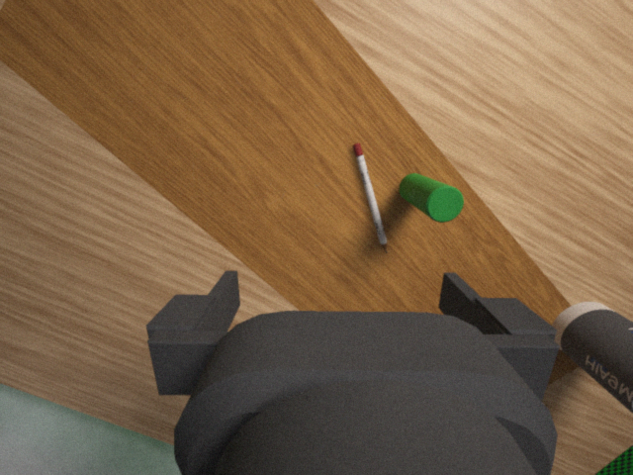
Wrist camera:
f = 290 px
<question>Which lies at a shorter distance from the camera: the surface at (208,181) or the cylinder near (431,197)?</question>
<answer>the cylinder near (431,197)</answer>
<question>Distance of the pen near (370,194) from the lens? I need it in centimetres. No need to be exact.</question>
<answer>approx. 27 centimetres</answer>
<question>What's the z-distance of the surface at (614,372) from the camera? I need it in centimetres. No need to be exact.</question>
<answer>approx. 26 centimetres</answer>
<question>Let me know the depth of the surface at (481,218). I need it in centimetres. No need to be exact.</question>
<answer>approx. 29 centimetres</answer>
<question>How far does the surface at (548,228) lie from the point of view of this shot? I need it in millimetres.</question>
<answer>approx. 289 millimetres</answer>
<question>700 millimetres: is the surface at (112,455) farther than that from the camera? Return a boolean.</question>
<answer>false</answer>
